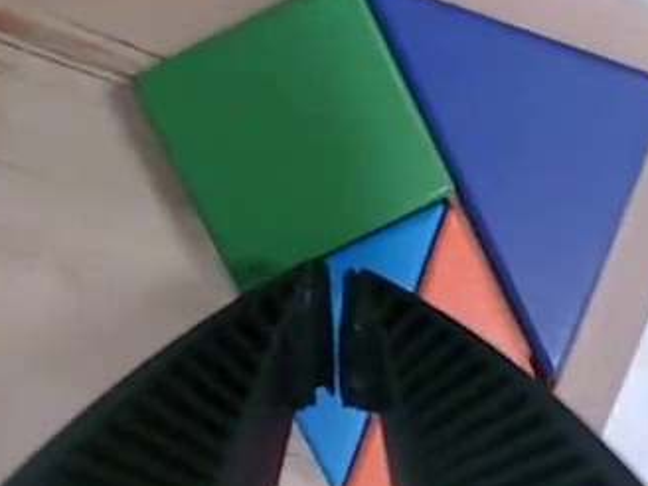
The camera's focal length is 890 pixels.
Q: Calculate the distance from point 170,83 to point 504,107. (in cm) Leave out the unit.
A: 4.7
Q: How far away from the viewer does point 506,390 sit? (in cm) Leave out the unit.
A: 10.1
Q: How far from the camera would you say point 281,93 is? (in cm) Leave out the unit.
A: 12.5
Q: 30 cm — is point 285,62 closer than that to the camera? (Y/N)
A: Y.
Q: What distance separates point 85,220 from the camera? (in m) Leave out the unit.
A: 0.137
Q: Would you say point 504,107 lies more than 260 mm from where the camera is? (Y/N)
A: N.
